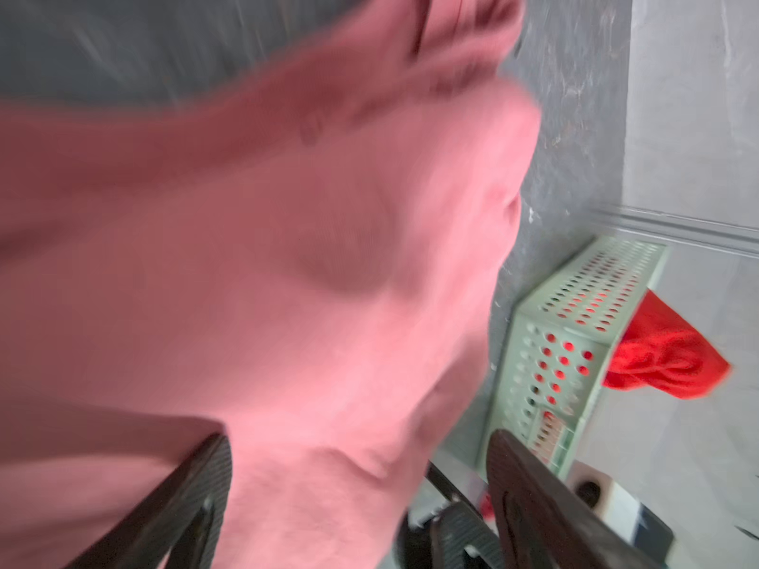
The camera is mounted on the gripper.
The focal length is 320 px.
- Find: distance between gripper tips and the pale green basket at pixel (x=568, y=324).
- The straight-line distance between the gripper tips and the pale green basket is 10.4 inches.
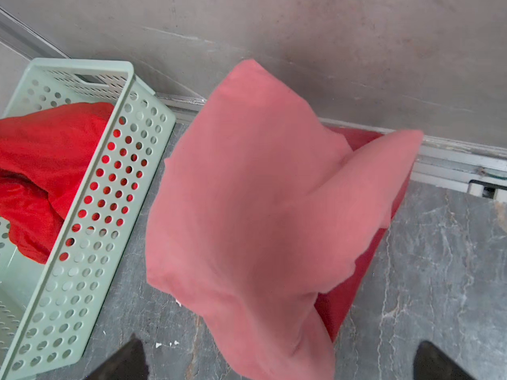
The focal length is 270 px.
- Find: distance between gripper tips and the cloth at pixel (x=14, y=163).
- The straight-line distance between the gripper tips and the cloth at pixel (x=14, y=163) is 14.6 inches.
